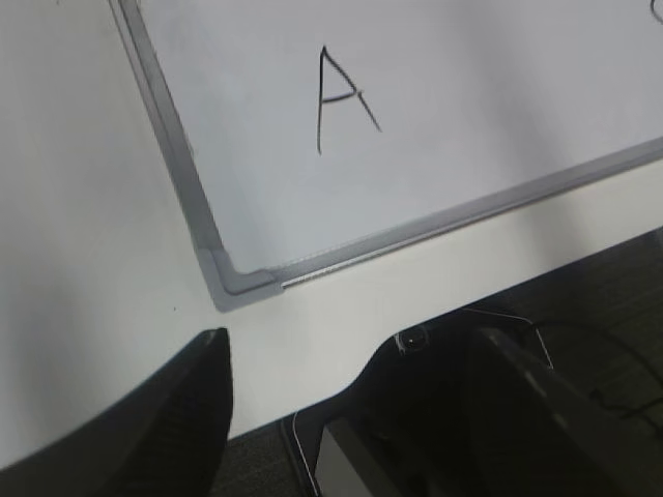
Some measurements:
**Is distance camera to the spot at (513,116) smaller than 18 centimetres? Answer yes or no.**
no

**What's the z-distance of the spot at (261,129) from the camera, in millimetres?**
368 millimetres

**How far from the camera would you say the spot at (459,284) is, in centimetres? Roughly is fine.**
39 centimetres

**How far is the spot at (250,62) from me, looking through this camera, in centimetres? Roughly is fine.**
37 centimetres

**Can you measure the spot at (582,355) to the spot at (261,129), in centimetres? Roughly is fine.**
111 centimetres

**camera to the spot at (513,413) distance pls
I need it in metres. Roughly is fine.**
0.09 metres

